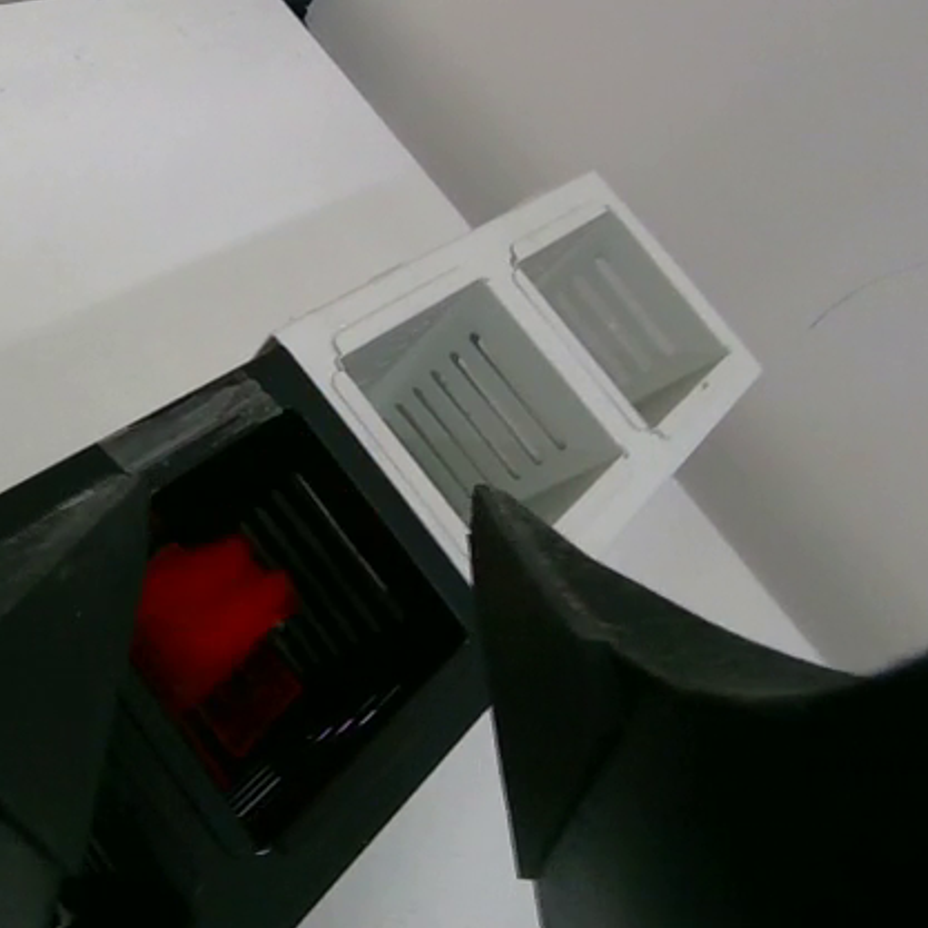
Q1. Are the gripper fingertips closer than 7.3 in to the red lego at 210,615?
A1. Yes

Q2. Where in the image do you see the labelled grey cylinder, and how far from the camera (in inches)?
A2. This photo doesn't show any labelled grey cylinder.

